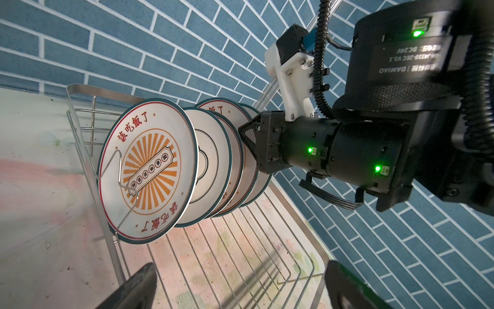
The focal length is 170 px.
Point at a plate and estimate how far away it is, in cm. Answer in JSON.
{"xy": [151, 134], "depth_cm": 25.0}
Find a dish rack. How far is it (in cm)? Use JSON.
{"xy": [275, 273], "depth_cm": 37.9}
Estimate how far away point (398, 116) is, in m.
0.112
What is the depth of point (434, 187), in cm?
12.1
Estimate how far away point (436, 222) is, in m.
0.474
